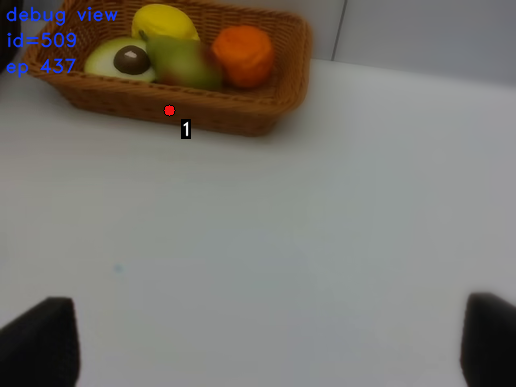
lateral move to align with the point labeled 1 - 0.097 metres to the left
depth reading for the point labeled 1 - 0.521 metres
